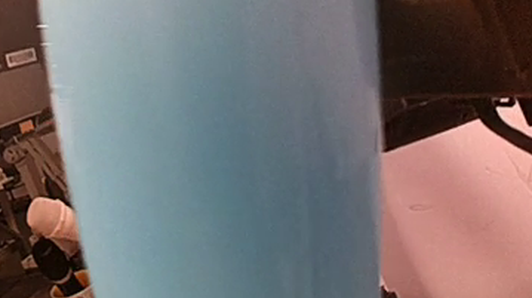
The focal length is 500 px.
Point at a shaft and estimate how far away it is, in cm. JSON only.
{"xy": [228, 212], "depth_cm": 4.3}
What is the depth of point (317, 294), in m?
0.048
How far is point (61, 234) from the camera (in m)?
0.588
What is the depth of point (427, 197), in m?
0.632
